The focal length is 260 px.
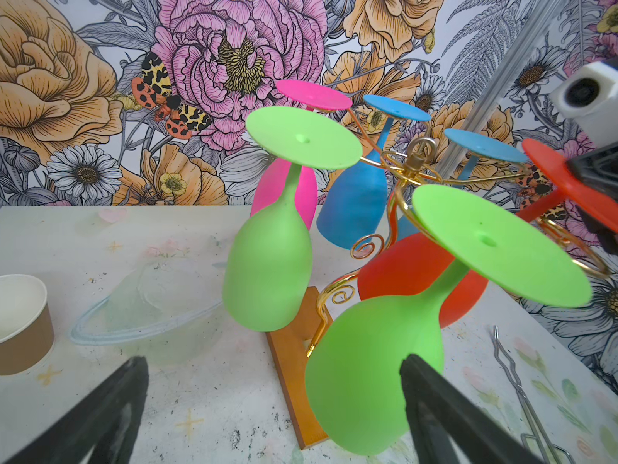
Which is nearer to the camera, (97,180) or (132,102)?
(132,102)

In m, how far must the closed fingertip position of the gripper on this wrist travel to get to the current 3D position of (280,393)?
0.329

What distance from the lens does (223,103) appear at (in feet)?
1.699

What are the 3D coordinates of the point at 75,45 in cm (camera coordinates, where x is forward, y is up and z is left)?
(36.6, 28.3, 37.8)

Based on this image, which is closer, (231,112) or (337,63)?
(231,112)

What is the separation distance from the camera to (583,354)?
0.701 metres

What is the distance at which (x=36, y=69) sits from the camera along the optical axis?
1.180 feet

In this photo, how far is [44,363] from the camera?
0.296m

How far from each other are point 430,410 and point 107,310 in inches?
17.71

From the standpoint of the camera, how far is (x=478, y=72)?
0.759 meters

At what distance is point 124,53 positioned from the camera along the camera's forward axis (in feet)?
1.316

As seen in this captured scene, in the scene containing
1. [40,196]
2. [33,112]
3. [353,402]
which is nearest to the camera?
[353,402]

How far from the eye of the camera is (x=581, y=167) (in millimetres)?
194

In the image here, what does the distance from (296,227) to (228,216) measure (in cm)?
46.2

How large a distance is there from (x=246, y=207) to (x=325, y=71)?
348 mm

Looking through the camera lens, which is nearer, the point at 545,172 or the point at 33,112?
the point at 545,172

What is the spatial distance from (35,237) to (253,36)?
1.733ft

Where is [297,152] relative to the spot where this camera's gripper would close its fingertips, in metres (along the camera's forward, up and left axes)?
(0.051, 0.090, -0.006)

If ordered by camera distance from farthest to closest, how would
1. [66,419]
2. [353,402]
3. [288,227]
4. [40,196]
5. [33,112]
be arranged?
[40,196], [33,112], [288,227], [353,402], [66,419]

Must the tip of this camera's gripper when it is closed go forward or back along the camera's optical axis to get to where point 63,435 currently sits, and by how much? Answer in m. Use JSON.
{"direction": "back", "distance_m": 0.041}

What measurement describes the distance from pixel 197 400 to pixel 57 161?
49.4 cm

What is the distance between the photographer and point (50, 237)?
418 mm

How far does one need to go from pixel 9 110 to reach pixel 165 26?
29.8cm

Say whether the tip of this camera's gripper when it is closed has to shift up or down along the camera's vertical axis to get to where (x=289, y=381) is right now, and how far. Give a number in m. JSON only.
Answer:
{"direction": "down", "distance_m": 0.147}

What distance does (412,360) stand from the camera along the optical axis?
100 millimetres

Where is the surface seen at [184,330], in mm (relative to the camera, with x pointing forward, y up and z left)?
(389, -143, 195)

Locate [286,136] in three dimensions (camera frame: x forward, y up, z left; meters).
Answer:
(0.155, 0.054, 0.015)
